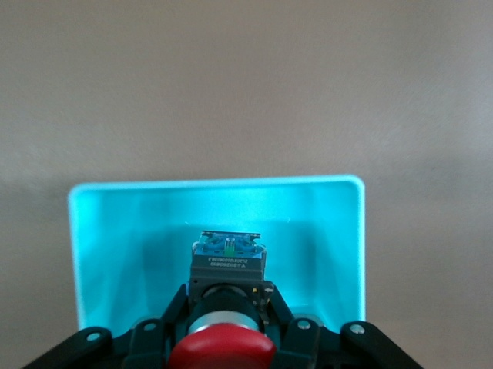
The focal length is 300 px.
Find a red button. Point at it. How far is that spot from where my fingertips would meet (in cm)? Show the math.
Where the fingertips would meet: at (230, 300), depth ≈ 16.4 cm
Red button: at (223, 346), depth ≈ 9.2 cm
Ahead = object depth − fingertip depth = 9.2 − 16.4 = -7.2 cm
Right of the fingertips ≈ 0.3 cm
Down from the fingertips ≈ -1.3 cm
Distance = √(ahead² + right² + down²) = √((-7.2)² + 0.3² + (-1.3)²) = 7.3 cm
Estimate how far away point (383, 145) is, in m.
0.213
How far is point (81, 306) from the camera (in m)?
0.143
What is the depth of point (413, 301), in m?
0.222
